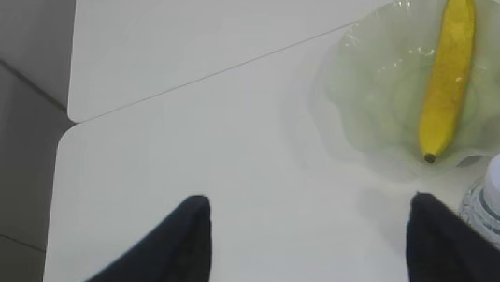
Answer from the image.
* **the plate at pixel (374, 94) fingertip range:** 41 centimetres
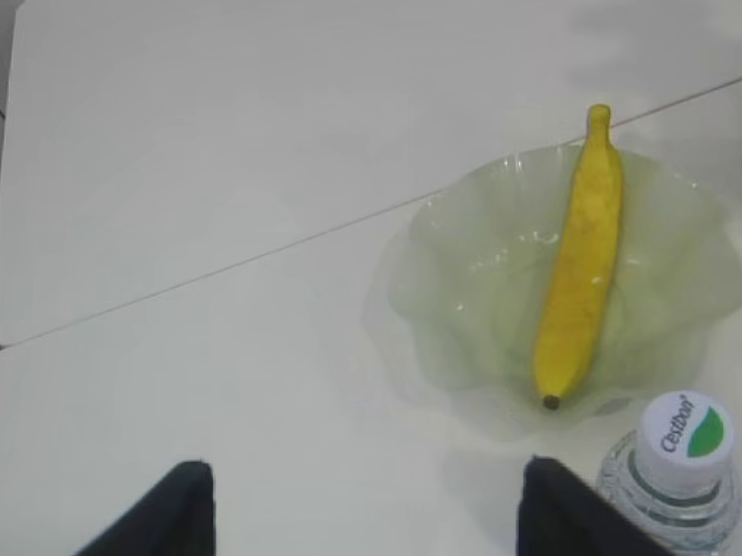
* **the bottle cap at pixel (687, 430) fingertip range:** 18 centimetres
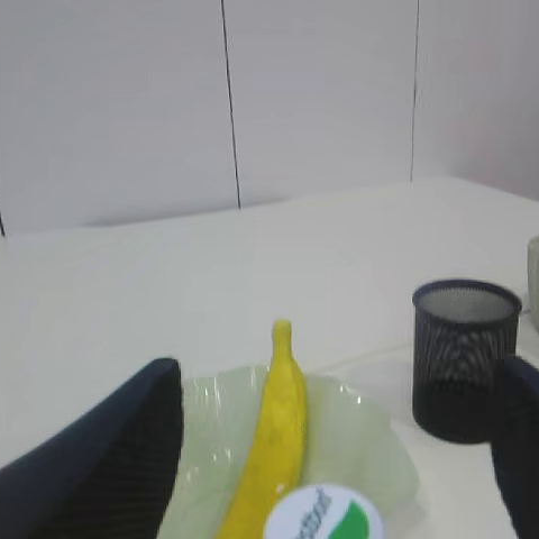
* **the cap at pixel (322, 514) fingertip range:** 5 centimetres
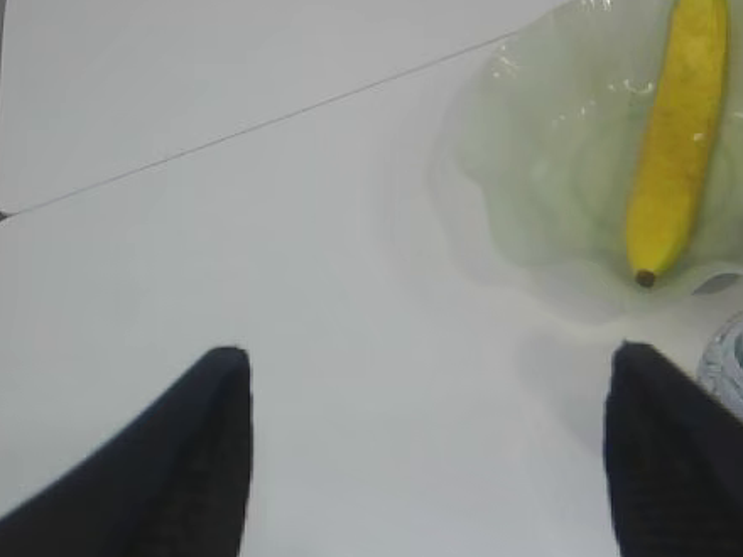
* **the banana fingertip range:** 40 centimetres
